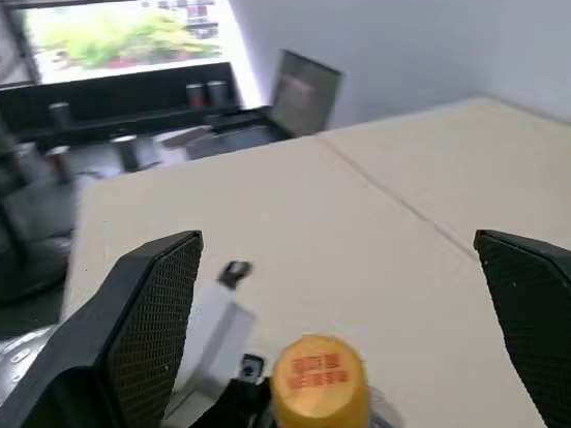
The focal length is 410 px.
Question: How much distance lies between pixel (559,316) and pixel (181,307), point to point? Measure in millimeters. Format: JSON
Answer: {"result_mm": 73}

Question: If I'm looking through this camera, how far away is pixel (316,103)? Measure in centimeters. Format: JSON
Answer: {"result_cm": 93}

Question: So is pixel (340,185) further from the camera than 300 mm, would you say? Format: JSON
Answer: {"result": true}

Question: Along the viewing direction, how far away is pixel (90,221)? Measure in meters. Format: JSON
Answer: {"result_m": 0.53}

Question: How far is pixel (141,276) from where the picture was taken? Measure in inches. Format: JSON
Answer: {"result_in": 3}

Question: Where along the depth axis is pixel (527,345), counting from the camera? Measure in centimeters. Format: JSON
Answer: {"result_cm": 8}

